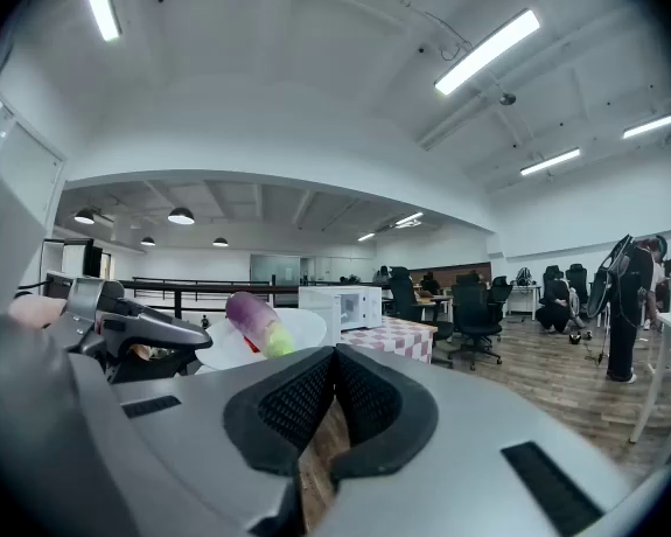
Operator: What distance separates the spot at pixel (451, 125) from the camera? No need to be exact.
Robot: 2.1 m, roughly.
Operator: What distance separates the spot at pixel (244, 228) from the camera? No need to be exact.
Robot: 5.2 m, roughly.
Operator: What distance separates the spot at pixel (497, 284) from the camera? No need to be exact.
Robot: 2.3 m, roughly.
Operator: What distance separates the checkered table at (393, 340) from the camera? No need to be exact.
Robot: 0.8 m, roughly.
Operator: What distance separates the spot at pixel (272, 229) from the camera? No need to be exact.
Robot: 5.5 m, roughly.
